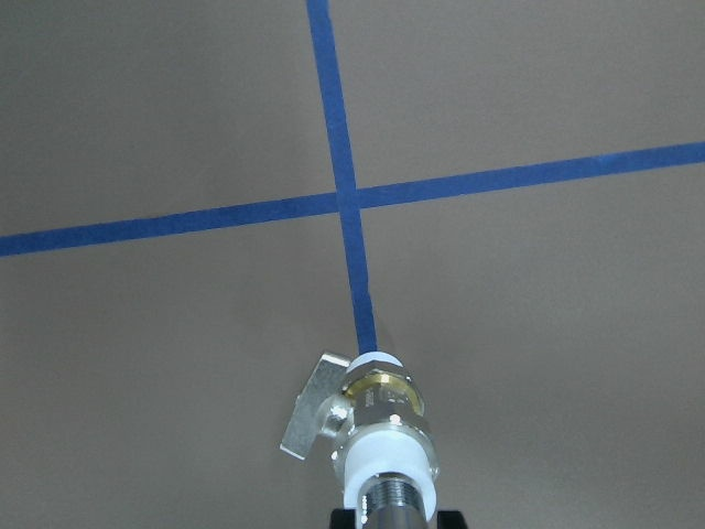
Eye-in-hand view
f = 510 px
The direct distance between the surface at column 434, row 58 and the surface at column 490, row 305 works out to 12.5cm.
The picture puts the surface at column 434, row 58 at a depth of 23.6cm.
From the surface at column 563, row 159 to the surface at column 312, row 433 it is 17.5cm.
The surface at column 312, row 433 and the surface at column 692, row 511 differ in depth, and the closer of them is the surface at column 312, row 433.
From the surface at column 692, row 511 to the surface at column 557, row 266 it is 17.3cm.
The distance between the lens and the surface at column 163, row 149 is 24.5cm.
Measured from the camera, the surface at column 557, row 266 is 25.8cm away.
